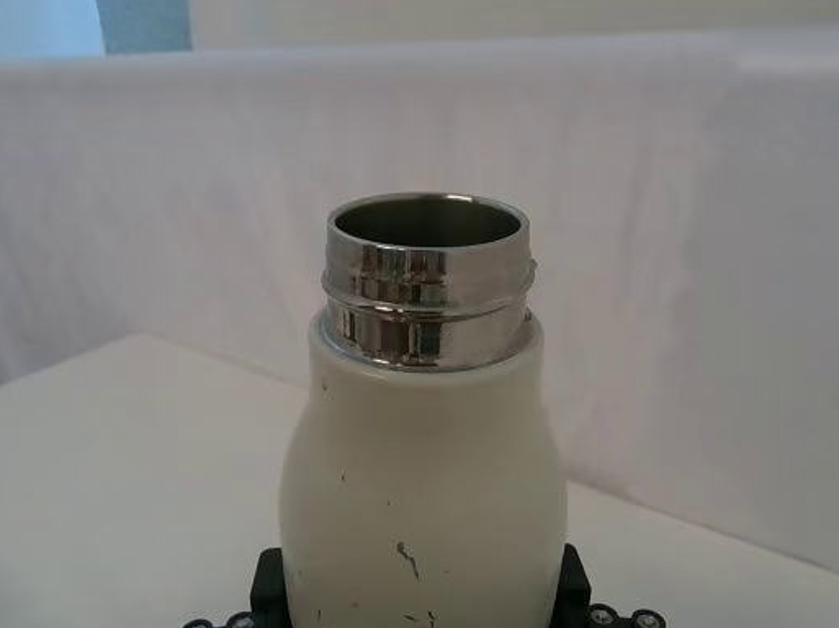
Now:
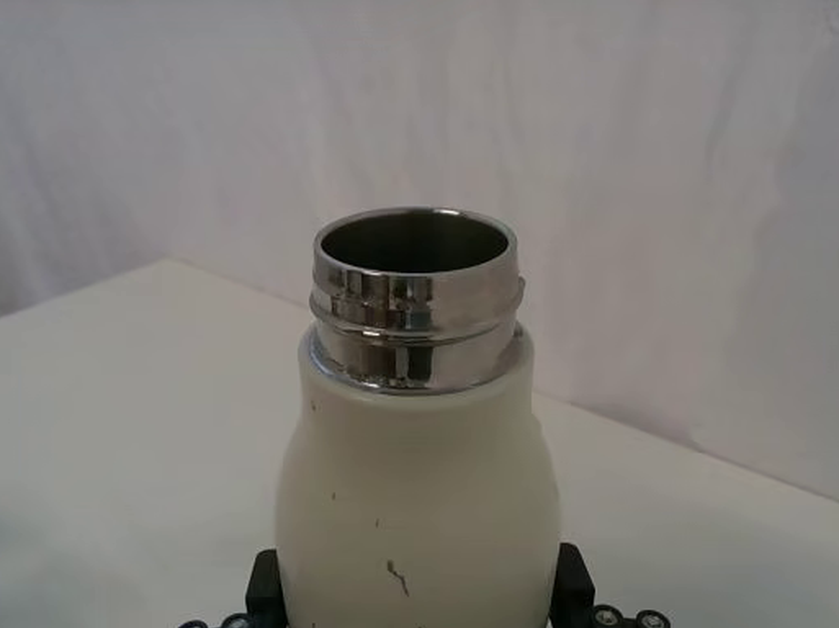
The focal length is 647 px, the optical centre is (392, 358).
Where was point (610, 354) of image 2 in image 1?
[552, 414]
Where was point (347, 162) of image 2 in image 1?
[307, 244]
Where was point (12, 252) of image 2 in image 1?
out of view
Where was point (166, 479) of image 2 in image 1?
[137, 548]
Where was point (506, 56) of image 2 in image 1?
[444, 153]
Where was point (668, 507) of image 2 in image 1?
[609, 556]
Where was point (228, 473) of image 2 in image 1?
[197, 539]
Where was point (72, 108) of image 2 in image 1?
[48, 193]
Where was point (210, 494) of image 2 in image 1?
[180, 561]
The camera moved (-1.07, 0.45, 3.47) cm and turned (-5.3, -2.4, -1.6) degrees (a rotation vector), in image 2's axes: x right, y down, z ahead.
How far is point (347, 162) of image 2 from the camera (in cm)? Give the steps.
Match in image 1: (307, 244)
Lens distortion: small
Corrected for the turn = (307, 244) rotated by (5.3, 2.4, 1.6) degrees = (337, 180)
Shift in y = 180 - 162 = 18 px
Pixels from centre = 180 - 358 = -178 px
Depth = (focal length × move down - pixels from centre × move ahead) / shift = (647 × 0.45 - (-178) × 3.47) / 18 = (291.15 - (-617.66)) / 18 = 908.81 / 18 = 50.5 cm
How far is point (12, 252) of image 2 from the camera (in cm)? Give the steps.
Match in image 1: out of view, so can't triangulate
Depth ≈ 97.5 cm
